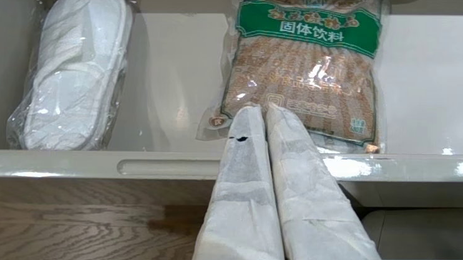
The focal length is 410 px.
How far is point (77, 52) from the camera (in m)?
0.487
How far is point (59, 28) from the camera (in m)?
0.513
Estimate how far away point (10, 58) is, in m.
0.494
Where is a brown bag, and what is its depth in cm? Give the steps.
Position in the image: (306, 56)
Opposite edges: (233, 22), (375, 55)
Size in pixels = √((375 − 233)² + (55 − 22)²) = 146 px
Actual size ≈ 19.1 cm
Distance = focal length × actual size ÷ size in pixels = 410 × 19.1 ÷ 146 = 53.6 cm
